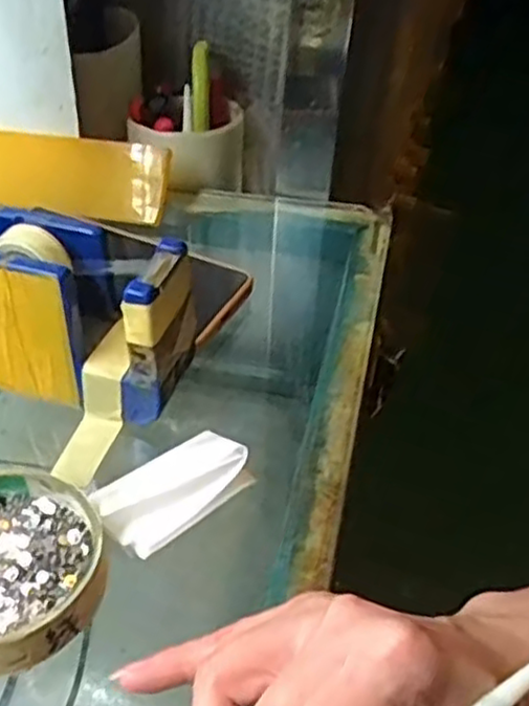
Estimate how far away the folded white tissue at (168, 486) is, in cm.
32.0
